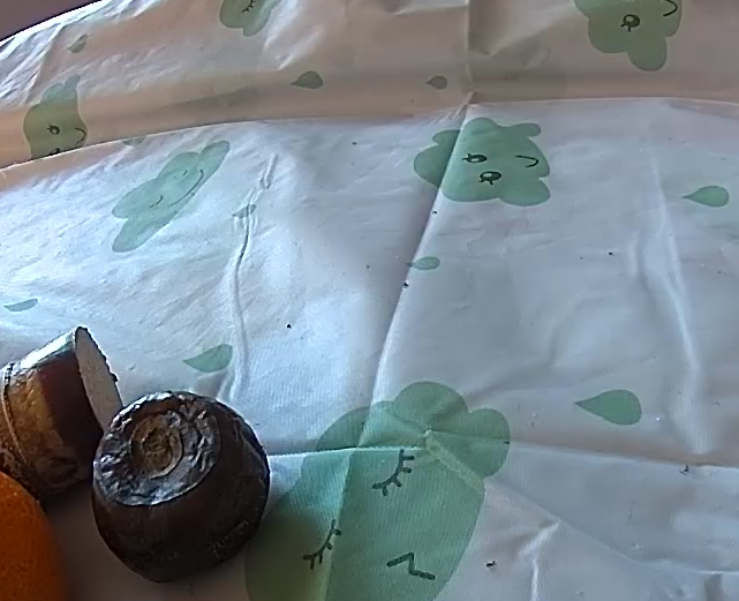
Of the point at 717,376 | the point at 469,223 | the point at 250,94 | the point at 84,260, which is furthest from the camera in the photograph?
the point at 250,94

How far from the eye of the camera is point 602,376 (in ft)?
0.491

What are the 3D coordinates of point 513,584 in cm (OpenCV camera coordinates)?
(2.4, 4.9, 11.5)

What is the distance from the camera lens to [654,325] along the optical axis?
16.0cm

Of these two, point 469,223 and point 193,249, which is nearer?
point 469,223

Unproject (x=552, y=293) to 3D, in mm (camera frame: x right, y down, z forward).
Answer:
(46, -2, 175)

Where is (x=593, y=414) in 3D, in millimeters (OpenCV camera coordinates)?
(46, 23, 141)

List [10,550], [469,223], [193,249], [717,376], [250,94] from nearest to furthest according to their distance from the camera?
[10,550] → [717,376] → [469,223] → [193,249] → [250,94]

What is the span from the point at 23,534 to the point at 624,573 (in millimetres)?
113

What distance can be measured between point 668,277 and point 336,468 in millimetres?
98

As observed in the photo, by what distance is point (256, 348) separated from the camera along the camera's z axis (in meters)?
0.182

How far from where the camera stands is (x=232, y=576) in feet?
0.429

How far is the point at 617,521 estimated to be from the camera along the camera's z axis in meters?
0.120

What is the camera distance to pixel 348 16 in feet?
0.980

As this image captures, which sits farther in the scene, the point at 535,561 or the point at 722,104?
the point at 722,104

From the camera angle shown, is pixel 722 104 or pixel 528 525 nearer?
pixel 528 525

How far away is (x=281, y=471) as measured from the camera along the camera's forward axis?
0.148 meters

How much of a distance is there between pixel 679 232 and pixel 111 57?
11.78 inches

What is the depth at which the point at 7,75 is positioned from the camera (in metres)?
0.375

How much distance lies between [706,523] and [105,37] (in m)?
0.371

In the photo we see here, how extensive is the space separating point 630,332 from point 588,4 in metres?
0.179

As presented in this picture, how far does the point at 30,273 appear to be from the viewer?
258mm

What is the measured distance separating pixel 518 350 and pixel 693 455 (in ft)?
0.156
